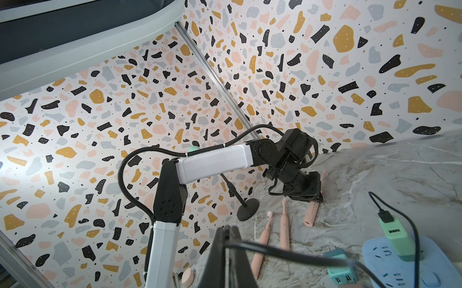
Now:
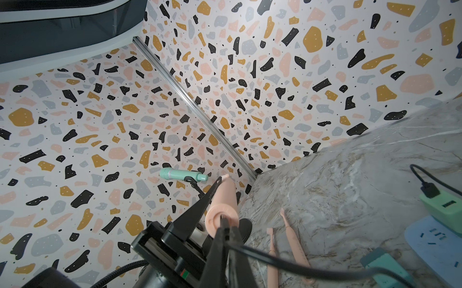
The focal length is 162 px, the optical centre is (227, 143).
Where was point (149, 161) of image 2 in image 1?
[182, 138]
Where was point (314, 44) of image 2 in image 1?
[344, 44]
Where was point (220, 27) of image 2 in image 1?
[251, 18]
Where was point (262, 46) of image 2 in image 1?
[291, 41]
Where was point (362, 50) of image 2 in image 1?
[398, 55]
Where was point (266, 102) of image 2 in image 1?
[290, 96]
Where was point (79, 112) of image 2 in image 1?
[132, 93]
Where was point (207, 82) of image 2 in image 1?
[236, 70]
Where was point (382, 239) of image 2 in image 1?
[351, 244]
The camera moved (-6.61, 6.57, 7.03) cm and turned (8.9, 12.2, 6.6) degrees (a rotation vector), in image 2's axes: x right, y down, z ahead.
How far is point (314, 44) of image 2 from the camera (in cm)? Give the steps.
In image 1: (344, 44)
Lens distortion: small, but non-square pixels can throw off triangulation
Depth ≈ 50.5 cm
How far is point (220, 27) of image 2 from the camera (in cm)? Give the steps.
In image 1: (251, 18)
Lens distortion: small, but non-square pixels can throw off triangulation
Depth ≈ 62.1 cm
